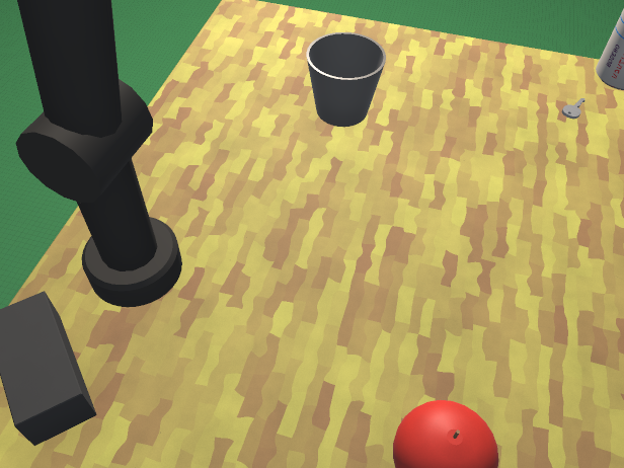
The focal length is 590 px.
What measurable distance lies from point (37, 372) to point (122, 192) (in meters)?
0.153

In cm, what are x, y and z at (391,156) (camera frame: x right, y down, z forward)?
(9.1, -8.8, 67.3)

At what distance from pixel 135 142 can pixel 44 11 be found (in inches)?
5.06

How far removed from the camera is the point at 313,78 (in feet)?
2.167

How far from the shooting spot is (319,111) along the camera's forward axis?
701mm

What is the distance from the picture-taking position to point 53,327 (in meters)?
0.480

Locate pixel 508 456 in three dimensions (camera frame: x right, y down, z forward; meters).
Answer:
(0.155, 0.176, 0.467)

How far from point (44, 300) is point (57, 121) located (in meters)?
0.177

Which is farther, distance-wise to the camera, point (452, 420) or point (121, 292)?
point (121, 292)

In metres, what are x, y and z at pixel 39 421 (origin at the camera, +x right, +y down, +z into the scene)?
(-0.204, 0.140, 0.442)

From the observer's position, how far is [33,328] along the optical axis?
47.9 centimetres

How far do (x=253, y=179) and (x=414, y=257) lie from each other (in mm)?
195

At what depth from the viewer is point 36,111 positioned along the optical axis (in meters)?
2.111

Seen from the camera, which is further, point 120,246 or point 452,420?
point 120,246

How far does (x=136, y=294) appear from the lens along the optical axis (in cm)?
52.4

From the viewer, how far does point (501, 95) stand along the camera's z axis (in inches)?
29.34

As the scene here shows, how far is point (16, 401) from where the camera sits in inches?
17.35

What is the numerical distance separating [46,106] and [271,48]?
1.511 ft

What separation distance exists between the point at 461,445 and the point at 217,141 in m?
0.431

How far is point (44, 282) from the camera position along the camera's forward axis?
1.830 feet
